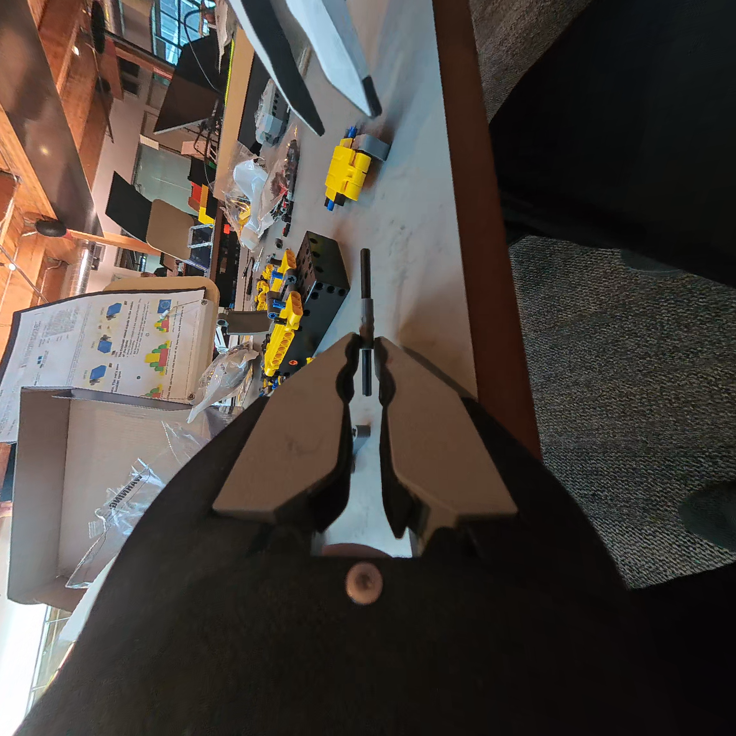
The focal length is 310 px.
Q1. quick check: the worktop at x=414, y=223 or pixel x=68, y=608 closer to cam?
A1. worktop at x=414, y=223

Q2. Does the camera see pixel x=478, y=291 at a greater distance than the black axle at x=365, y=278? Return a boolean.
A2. False

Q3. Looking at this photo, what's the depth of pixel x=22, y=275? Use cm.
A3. 486.7

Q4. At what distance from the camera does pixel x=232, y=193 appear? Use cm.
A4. 51.2

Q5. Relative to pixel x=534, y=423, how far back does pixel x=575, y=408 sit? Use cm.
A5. 58.6

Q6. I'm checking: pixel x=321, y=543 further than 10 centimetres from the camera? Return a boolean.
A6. True

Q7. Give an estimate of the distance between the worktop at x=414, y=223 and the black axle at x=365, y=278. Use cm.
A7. 3.8

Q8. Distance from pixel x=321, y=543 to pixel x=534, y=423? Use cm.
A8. 15.0

